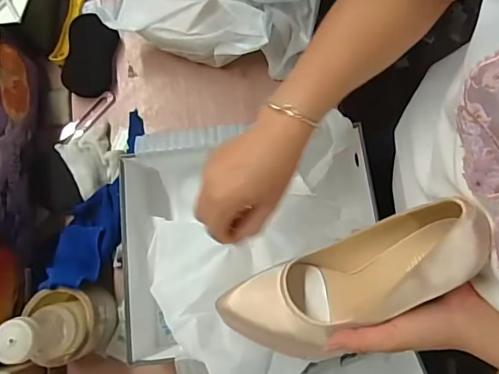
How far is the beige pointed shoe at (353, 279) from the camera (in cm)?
40.5
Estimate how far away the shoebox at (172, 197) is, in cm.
54.1
